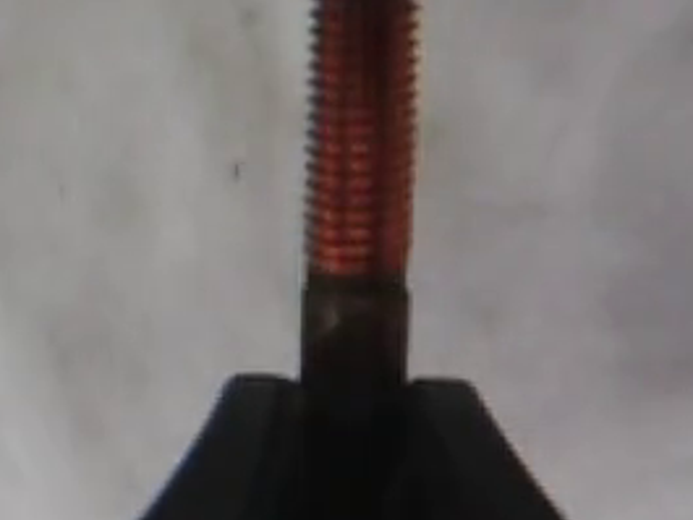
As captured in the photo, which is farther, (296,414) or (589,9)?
(589,9)

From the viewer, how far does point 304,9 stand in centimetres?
16.1

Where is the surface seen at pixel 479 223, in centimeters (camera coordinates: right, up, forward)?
(1.7, 0.5, 16.1)

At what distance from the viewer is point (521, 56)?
15.3 cm

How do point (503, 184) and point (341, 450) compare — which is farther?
point (503, 184)

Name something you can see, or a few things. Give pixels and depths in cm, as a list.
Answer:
- reddish bolt (356,118): 10.2 cm

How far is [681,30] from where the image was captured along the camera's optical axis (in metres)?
0.146

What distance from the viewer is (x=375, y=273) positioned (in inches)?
4.11

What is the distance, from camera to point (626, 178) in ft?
0.502

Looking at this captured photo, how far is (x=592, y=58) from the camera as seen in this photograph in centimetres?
15.0

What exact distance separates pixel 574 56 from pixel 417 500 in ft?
0.226

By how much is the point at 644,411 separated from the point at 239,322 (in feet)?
0.179

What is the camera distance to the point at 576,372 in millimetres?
163

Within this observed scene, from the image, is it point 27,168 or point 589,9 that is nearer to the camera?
point 589,9

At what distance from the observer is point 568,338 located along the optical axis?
0.531 ft

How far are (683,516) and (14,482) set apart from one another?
9.8 centimetres

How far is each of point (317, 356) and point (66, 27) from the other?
8.6 cm

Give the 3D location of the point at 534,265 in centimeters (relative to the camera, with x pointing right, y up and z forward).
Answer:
(2.3, -0.1, 16.0)
